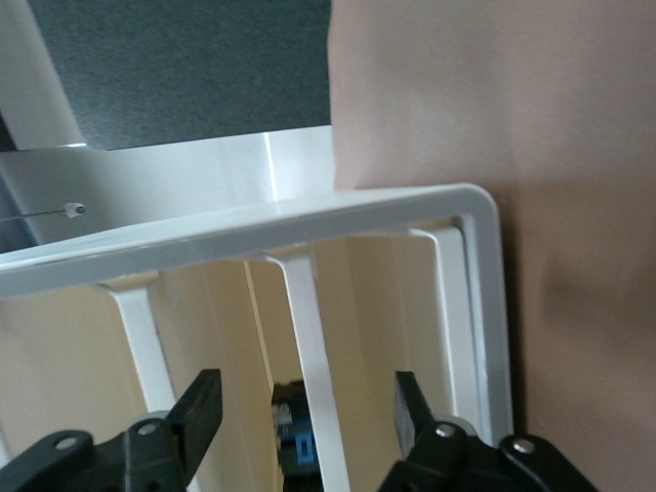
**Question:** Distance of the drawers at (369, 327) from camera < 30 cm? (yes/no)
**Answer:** yes

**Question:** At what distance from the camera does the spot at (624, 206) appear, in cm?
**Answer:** I'd estimate 11.5 cm.

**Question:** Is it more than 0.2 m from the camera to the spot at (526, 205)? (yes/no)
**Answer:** no

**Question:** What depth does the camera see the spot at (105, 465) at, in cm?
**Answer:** That's 10.3 cm.

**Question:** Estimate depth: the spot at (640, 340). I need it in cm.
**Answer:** It's about 11.6 cm away.

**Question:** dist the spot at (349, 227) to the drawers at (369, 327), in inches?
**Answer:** It comes to 2.5 in.

